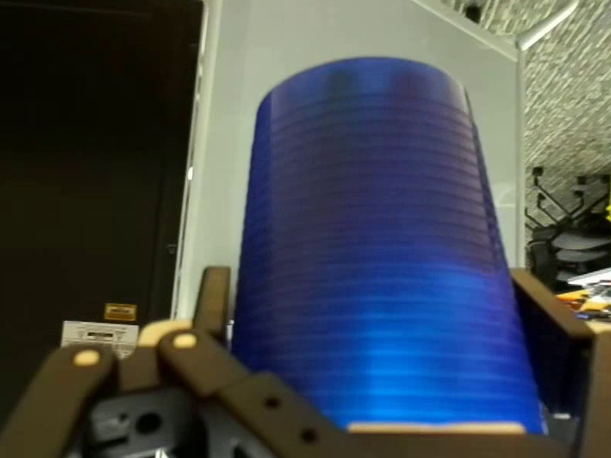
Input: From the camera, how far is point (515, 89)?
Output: Around 184.7 cm.
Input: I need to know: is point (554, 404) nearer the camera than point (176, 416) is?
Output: No.
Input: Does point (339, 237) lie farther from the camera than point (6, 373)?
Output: No.
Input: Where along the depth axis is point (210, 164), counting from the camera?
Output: Around 119.5 cm.
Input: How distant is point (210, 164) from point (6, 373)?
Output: Around 64.8 cm.
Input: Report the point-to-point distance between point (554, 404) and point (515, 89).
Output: Around 187.3 cm.
